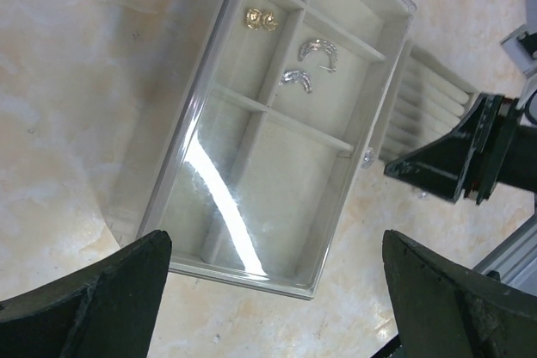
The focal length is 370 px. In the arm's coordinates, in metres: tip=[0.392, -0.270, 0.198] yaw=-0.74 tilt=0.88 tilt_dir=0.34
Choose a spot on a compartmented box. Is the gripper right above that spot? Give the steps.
Compartmented box: pixel (267, 151)
Where the gripper would land: (198, 205)
Gap right in the image ≈ 0.050 m
Gap up in the image ≈ 0.034 m
Image right, in the arm's axes = (cos(yaw), sin(yaw)) = (cos(-0.74), sin(-0.74)) = (0.738, -0.674)
Image up, in the arm's axes = (-sin(yaw), cos(yaw)) = (0.674, 0.738)
Move = gap right × image right + gap up × image up = 0.050 × (0.738, -0.674) + 0.034 × (0.674, 0.738) = (0.060, -0.009) m
New position = tip + move = (0.392, -0.270) + (0.060, -0.009) = (0.452, -0.279) m
Length of the move = √(0.060² + (-0.009)²) = 0.061 m
Lined up (within 0.02 m)? 0.061 ≥ 0.02, so no
